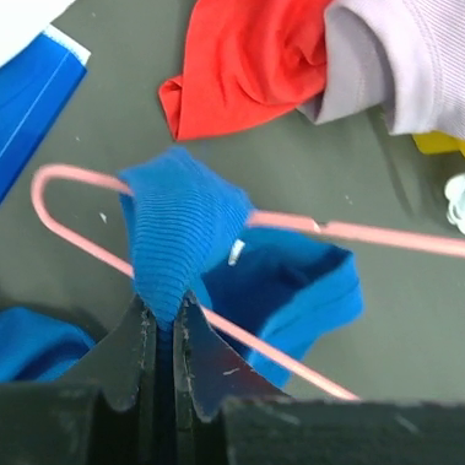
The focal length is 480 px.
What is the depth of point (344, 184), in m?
0.35
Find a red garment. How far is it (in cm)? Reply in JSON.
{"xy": [257, 48], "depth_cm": 30.3}
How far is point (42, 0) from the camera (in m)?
0.28
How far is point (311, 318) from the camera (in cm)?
23.5
